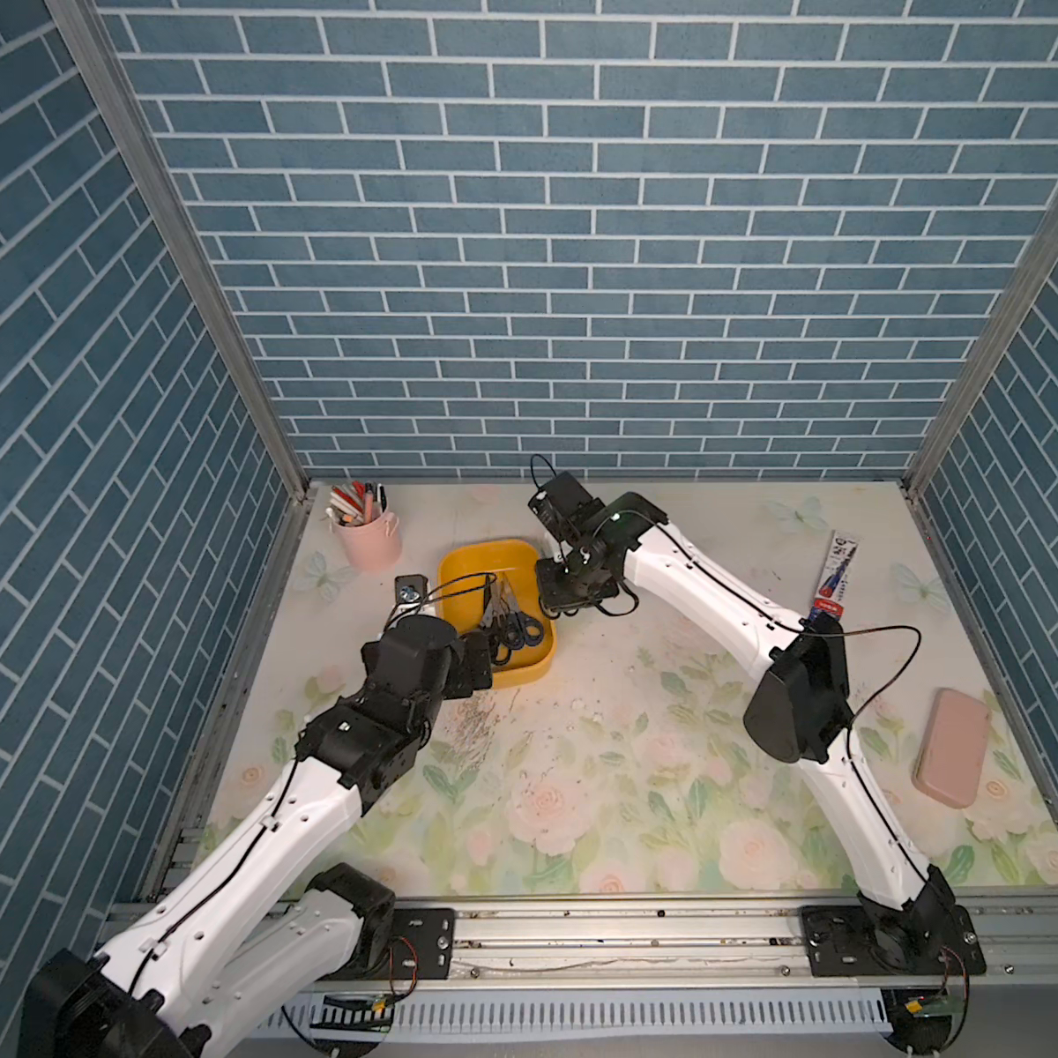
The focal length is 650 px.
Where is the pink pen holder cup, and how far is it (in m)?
(375, 546), 1.071 m
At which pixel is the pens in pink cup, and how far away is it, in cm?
(357, 503), 106.4 cm
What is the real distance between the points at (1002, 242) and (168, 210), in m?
1.15
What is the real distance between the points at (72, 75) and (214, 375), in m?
0.38
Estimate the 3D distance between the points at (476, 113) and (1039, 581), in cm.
99.6
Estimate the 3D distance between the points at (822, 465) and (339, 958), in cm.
109.4
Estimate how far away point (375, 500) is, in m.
1.05
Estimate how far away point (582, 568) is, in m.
0.69
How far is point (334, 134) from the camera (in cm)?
81.0
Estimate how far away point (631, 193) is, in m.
0.86
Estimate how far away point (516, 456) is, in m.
1.23
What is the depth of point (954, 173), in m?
0.85
